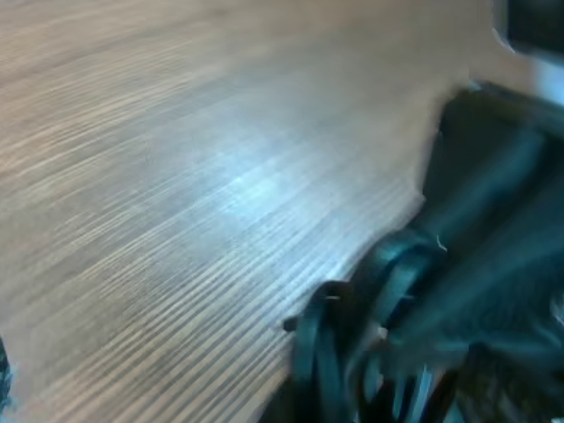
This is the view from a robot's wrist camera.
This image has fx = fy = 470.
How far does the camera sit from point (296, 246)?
39.7 centimetres
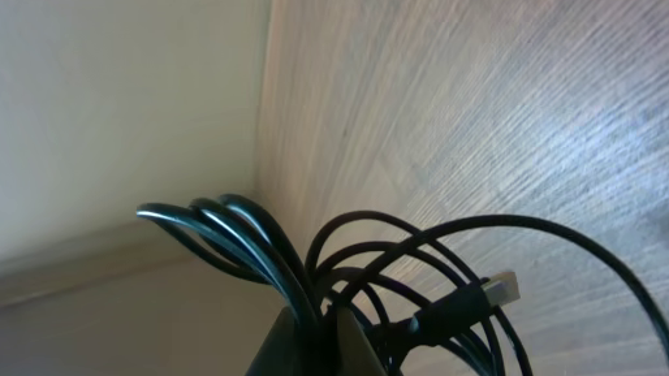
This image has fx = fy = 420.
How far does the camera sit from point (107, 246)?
88.7 centimetres
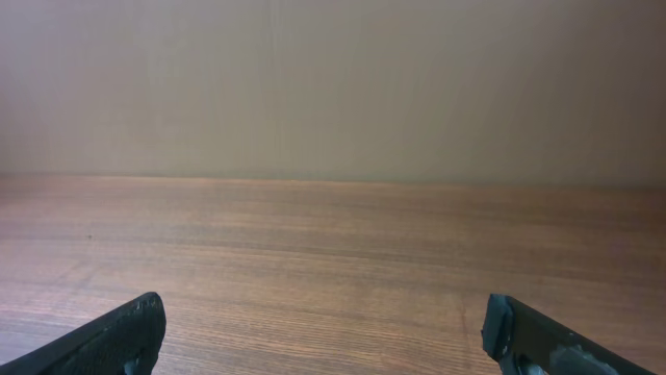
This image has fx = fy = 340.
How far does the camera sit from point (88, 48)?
63.3 centimetres
